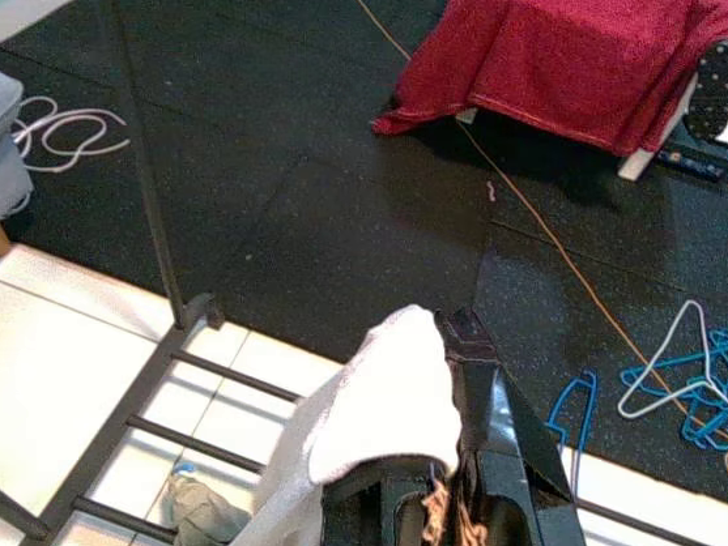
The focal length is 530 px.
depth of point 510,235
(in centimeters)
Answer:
roughly 118.8 cm
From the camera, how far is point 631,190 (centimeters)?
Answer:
roughly 135.8 cm
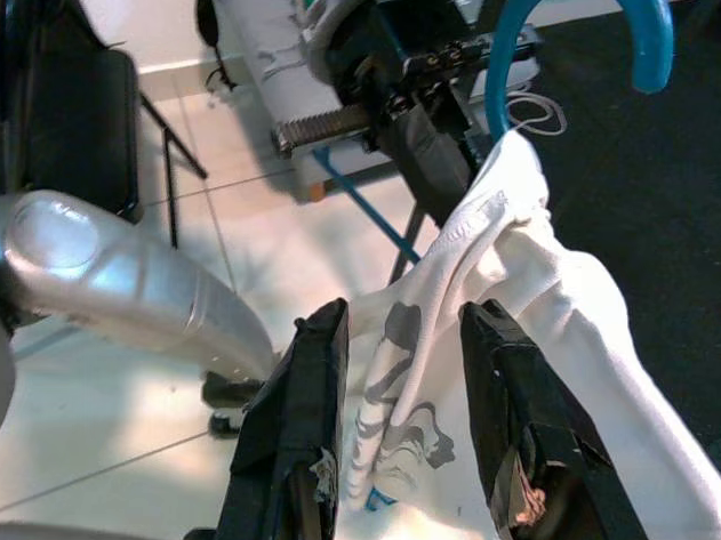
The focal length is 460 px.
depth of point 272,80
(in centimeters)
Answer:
roughly 88.7 cm
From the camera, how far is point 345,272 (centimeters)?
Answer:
roughly 106.9 cm
